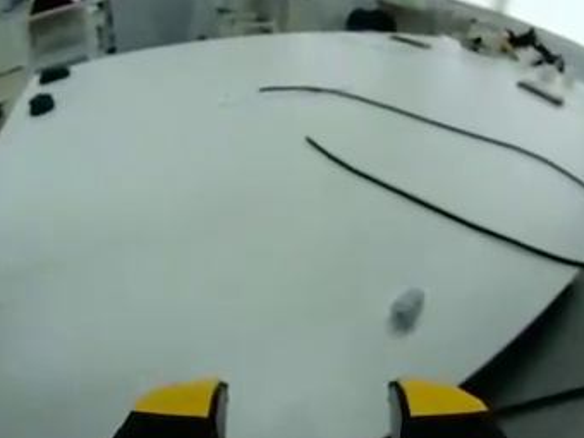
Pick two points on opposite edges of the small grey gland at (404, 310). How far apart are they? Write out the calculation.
Real size: about 3.8 cm
Edges: (398, 332), (412, 289)
Size in pixels = sqrt((412 - 398)^2 + (332 - 289)^2) = 45 px
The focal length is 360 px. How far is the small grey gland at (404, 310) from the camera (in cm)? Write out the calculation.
Distance from the camera = focal length * real size / size in pixels = 360 * 3.8 / 45 = 30.4 cm
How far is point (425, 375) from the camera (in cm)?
25.2
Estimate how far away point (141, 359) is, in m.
0.244
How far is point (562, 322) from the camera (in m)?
0.288
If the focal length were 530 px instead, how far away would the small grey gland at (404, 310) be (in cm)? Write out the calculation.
Distance from the camera = focal length * real size / size in pixels = 530 * 3.8 / 45 = 44.8 cm
